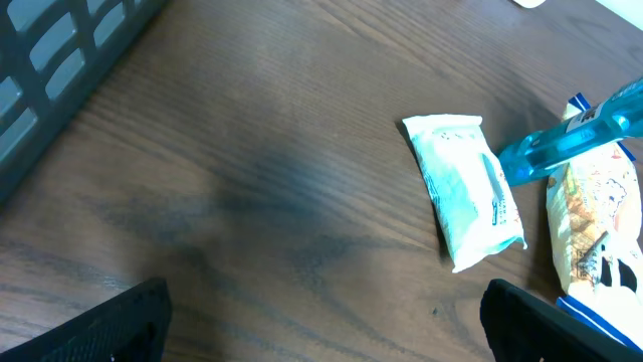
Along the gripper's pointing direction, would the white wipes pack @ x=465, y=180 lie beyond a 2.3 in advance?
Yes.
Looking at the gripper, is the white wipes pack @ x=465, y=180 off to its left or its right?
Right.
